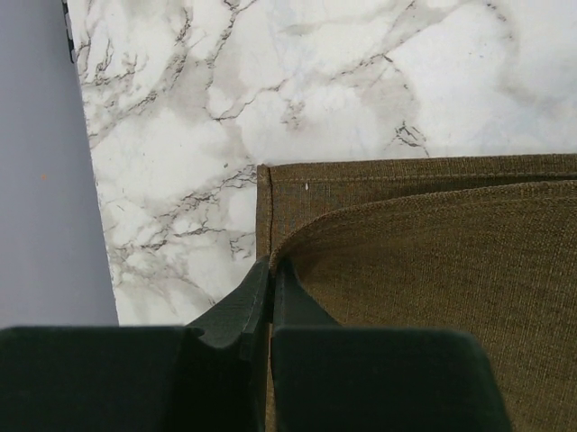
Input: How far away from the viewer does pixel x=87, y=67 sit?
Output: Roughly 10.6 inches from the viewpoint.
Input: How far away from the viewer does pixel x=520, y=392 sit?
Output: Roughly 5.9 inches from the viewpoint.
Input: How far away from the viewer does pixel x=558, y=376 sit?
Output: Roughly 5.6 inches from the viewpoint.
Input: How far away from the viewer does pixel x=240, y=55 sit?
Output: Roughly 7.8 inches from the viewpoint.
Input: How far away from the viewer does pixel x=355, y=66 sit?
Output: Roughly 6.5 inches from the viewpoint.
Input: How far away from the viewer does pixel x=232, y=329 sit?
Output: Roughly 2.9 inches from the viewpoint.
